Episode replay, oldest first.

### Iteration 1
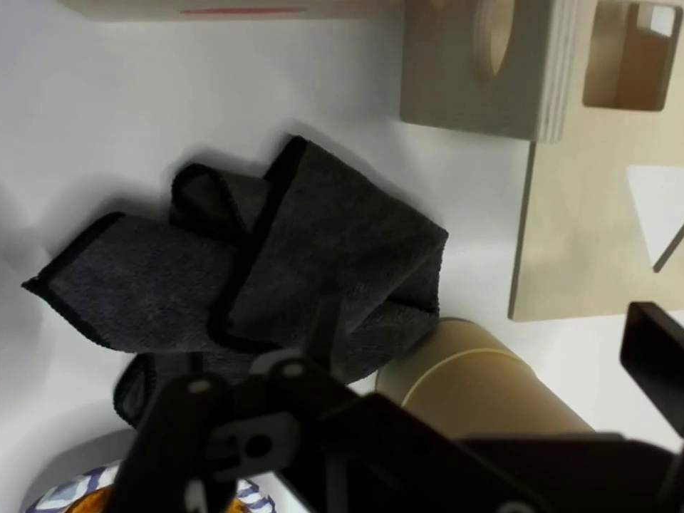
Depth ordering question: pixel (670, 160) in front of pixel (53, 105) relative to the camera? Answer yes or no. yes
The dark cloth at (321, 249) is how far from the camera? ~27.6 cm
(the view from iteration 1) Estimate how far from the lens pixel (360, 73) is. ~28.1 cm
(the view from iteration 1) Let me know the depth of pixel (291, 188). ~26.7 cm

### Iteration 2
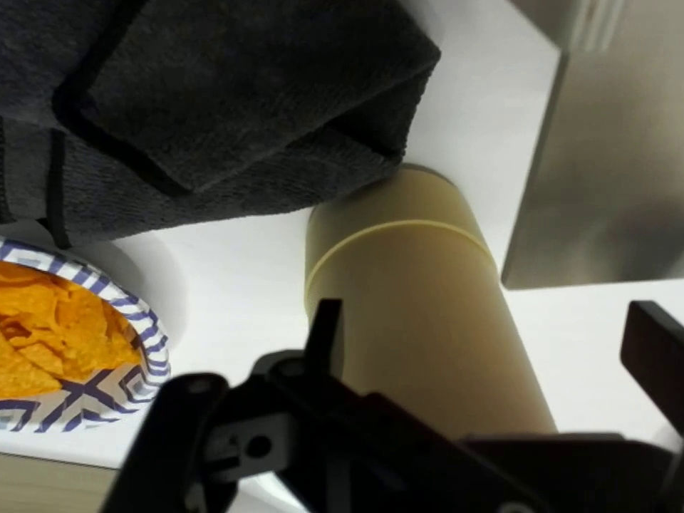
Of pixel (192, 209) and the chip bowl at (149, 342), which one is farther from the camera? the chip bowl at (149, 342)
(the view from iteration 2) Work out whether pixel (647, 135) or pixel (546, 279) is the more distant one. pixel (546, 279)
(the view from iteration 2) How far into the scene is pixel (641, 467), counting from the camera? ~8.5 cm
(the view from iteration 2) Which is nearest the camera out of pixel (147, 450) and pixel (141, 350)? pixel (147, 450)
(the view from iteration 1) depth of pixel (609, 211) ~18.4 cm
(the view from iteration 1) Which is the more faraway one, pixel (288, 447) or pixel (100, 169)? pixel (100, 169)
